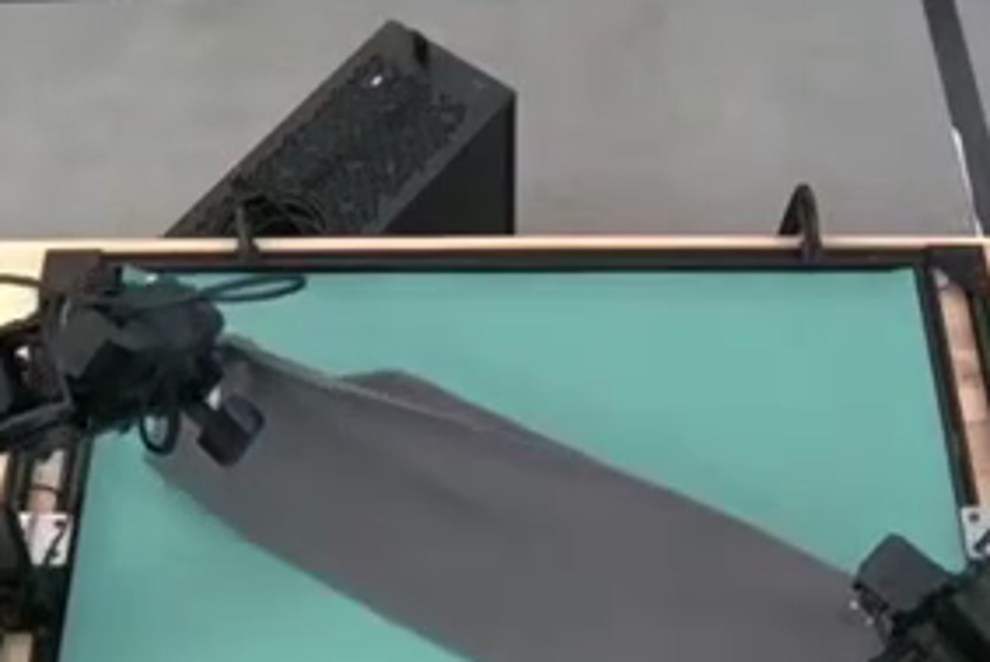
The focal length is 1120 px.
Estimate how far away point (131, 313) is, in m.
0.76
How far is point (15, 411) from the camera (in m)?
0.74
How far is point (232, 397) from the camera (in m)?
0.87
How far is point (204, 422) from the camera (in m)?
0.88
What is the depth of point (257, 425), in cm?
87.4
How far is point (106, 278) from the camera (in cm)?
88.6
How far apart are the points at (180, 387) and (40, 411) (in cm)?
14.8
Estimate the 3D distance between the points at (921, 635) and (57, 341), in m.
0.62
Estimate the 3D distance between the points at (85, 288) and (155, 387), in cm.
11.2
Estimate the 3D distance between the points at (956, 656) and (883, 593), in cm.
11.7
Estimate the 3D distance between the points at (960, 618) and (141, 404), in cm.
59.4
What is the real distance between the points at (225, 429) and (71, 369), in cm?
14.0
